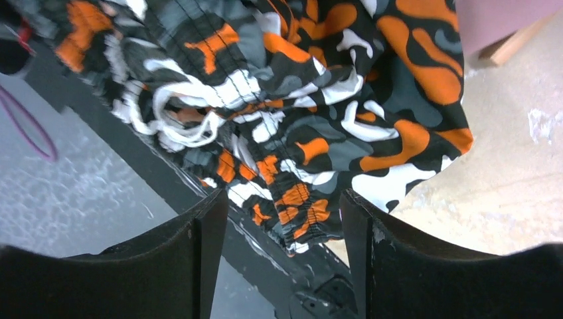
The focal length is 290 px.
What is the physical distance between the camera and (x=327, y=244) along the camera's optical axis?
0.35 meters

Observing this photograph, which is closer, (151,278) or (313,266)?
(151,278)

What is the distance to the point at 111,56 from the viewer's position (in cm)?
14.6

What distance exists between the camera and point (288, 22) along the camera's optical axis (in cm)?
16.0

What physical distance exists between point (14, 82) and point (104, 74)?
1.149ft

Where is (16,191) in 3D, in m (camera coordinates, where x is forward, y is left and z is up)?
(0.422, 0.401, -0.040)

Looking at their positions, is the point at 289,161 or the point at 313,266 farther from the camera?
the point at 313,266

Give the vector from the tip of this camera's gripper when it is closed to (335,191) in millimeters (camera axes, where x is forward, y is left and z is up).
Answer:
(45, -34, -3)

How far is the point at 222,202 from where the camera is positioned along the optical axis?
0.13 metres

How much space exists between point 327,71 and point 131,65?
10.3 cm

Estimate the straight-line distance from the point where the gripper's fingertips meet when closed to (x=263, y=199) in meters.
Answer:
0.08

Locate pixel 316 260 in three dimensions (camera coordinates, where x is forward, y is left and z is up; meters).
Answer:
(0.354, -0.036, -0.117)

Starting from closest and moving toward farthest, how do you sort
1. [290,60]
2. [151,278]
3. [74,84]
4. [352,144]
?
1. [151,278]
2. [290,60]
3. [352,144]
4. [74,84]

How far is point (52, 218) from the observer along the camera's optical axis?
0.42 meters

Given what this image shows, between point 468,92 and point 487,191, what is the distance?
104 millimetres

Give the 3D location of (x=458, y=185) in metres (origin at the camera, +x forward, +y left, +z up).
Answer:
(0.300, -0.180, -0.022)

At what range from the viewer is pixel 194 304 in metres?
0.10

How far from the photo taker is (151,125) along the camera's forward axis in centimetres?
16.3

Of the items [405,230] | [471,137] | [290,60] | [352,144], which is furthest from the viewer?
[352,144]

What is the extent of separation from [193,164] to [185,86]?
2.55 inches

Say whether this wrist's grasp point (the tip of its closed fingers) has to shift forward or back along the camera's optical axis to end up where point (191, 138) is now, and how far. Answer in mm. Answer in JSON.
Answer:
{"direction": "forward", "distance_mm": 25}

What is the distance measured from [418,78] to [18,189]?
0.54 metres

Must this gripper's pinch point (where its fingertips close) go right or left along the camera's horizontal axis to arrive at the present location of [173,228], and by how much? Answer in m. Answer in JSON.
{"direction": "left", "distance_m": 0.035}

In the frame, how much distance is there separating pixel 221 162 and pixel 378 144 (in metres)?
0.11

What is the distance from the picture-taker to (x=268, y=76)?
139 mm

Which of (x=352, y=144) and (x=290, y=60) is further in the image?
(x=352, y=144)

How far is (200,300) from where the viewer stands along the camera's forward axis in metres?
0.10
